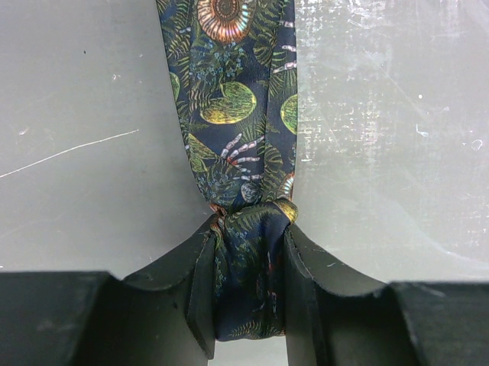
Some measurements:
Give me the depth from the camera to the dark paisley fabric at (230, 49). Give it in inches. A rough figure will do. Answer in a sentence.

Relative to the camera, the dark paisley fabric at (230, 49) sits at a depth of 5 in.

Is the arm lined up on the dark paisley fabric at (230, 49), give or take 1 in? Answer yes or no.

no

